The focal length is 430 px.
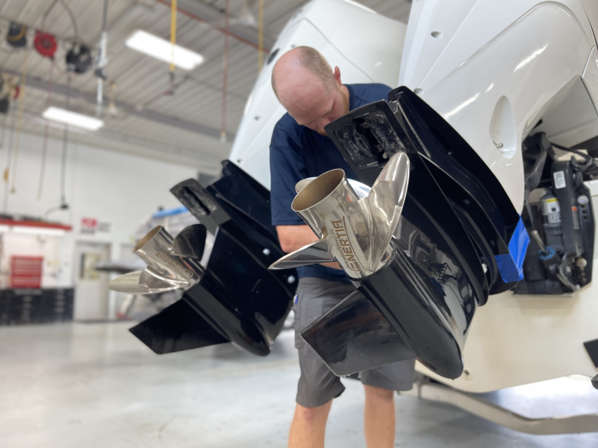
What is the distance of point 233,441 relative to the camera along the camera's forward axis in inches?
75.7

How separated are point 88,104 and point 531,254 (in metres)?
9.94

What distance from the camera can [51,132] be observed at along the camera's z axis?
10.4 meters

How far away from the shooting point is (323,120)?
1079mm

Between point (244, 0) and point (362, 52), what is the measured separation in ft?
15.2

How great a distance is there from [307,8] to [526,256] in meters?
1.19

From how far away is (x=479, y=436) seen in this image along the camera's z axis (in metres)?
2.01

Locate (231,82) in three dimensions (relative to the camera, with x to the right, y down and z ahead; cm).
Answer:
(-133, -278, 835)

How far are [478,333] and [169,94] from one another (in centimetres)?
446

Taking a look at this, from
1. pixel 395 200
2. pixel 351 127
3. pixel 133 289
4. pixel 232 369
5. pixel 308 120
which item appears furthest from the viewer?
pixel 232 369

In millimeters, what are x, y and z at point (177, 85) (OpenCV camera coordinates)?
(-2343, -2670, 8211)

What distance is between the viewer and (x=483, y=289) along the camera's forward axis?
1.01m

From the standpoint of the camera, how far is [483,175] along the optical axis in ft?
3.07

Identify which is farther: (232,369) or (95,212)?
(95,212)

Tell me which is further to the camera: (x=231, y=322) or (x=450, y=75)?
(x=231, y=322)

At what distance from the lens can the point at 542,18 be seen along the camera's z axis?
3.29ft

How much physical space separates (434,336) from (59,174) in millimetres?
11462

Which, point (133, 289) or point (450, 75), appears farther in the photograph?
point (133, 289)

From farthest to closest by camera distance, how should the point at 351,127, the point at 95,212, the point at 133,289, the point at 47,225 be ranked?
the point at 95,212, the point at 47,225, the point at 133,289, the point at 351,127

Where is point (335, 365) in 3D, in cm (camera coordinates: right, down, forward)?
(9, 33, 99)

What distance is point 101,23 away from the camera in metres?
6.55

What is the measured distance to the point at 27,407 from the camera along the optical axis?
8.22 feet

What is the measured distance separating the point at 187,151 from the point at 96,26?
5568 millimetres
